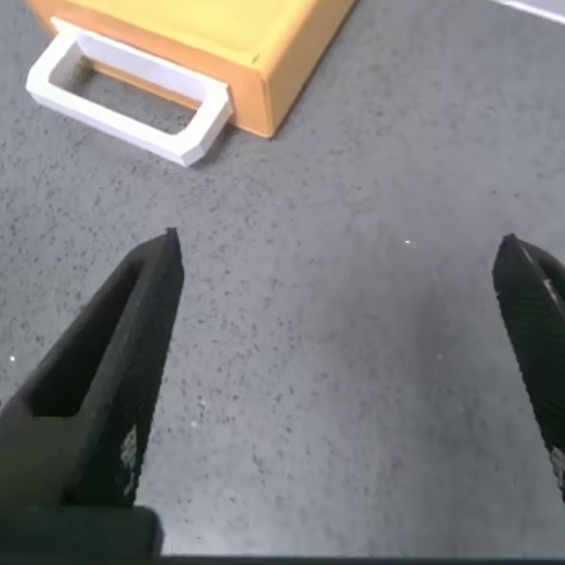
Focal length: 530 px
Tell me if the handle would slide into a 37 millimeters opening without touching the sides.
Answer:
No
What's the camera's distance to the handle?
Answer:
About 395 millimeters
